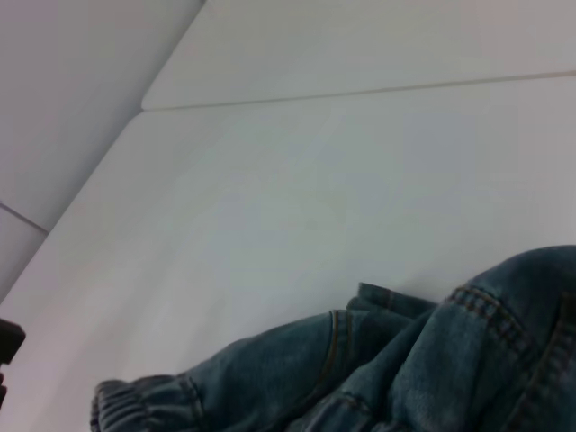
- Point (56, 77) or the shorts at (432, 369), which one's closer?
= shorts at (432, 369)
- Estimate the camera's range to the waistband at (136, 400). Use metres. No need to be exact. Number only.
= 0.24
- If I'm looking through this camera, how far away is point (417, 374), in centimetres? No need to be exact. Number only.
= 19
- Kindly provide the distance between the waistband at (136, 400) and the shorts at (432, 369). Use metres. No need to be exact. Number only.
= 0.13
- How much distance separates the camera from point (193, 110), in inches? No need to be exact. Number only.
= 25
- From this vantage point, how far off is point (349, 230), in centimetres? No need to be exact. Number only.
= 38
